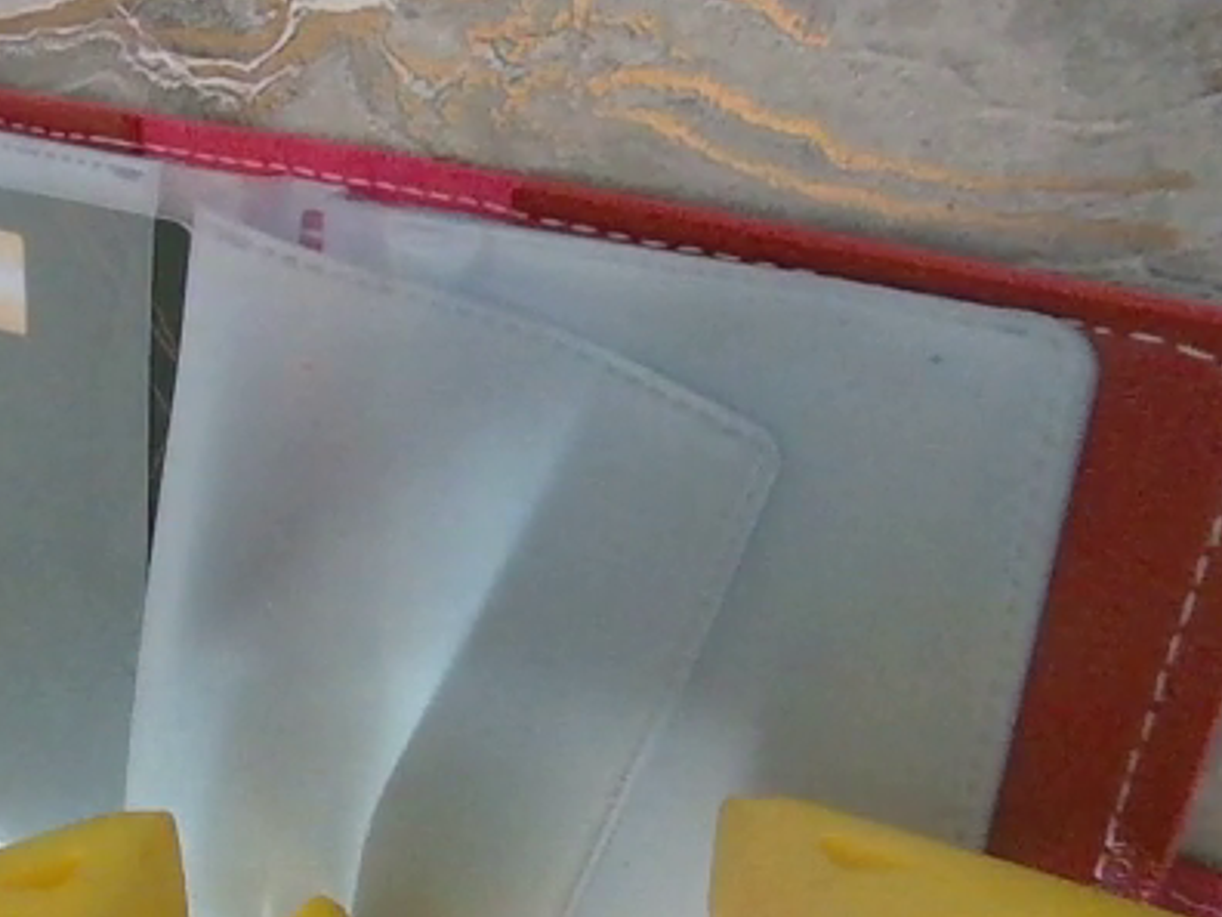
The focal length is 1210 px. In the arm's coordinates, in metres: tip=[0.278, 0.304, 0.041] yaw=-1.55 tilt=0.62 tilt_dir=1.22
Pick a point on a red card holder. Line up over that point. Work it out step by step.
Red card holder: pixel (1211, 390)
Going straight down, the gripper lands at: (578, 743)
Error right in the picture ≈ 0.046 m
Error up in the picture ≈ 0.038 m
Picture right, in the arm's axes = (cos(yaw), sin(yaw)) = (cos(-1.55), sin(-1.55)) = (0.021, -1.000)
Picture up, in the arm's axes = (-sin(yaw), cos(yaw)) = (1.000, 0.021)
Move = error right × picture right + error up × picture up = 0.046 × (0.021, -1.000) + 0.038 × (1.000, 0.021) = (0.039, -0.045) m
Goal = tip + move = (0.278, 0.304) + (0.039, -0.045) = (0.317, 0.259) m
Distance to move = √(0.039² + (-0.045)²) = 0.060 m
Lined up before moving (within 0.02 m)? 0.060 ≥ 0.02, so no
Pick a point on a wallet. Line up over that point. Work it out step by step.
Wallet: pixel (427, 526)
Going straight down, the gripper lands at: (578, 743)
Error right in the picture ≈ -0.015 m
Error up in the picture ≈ 0.019 m
Picture right, in the arm's axes = (cos(yaw), sin(yaw)) = (cos(-1.55), sin(-1.55)) = (0.021, -1.000)
Picture up, in the arm's axes = (-sin(yaw), cos(yaw)) = (1.000, 0.021)
Move = error right × picture right + error up × picture up = -0.015 × (0.021, -1.000) + 0.019 × (1.000, 0.021) = (0.019, 0.015) m
Goal = tip + move = (0.278, 0.304) + (0.019, 0.015) = (0.297, 0.319) m
Distance to move = √(0.019² + 0.015²) = 0.024 m
Lined up before moving (within 0.02 m)? 0.024 ≥ 0.02, so no
